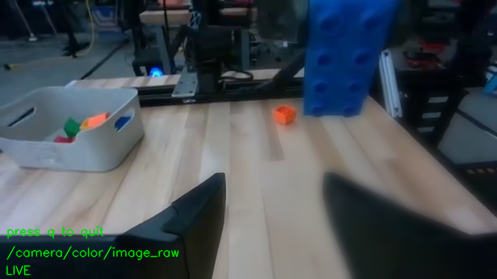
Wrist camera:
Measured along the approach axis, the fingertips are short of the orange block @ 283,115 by 36.2 cm.
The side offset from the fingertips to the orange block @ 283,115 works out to 5.0 cm right.
